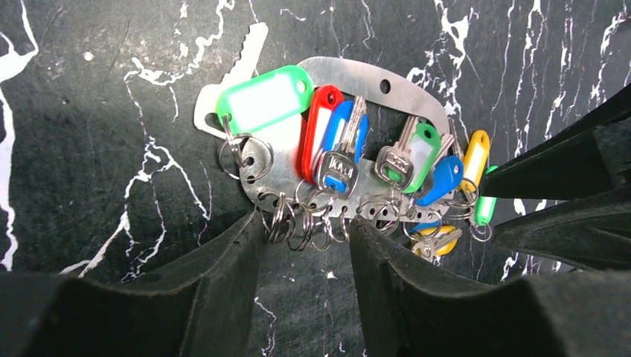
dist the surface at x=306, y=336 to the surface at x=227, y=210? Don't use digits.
nine centimetres
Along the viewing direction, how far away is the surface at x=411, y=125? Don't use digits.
nineteen centimetres
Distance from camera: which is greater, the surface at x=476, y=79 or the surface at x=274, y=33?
the surface at x=476, y=79
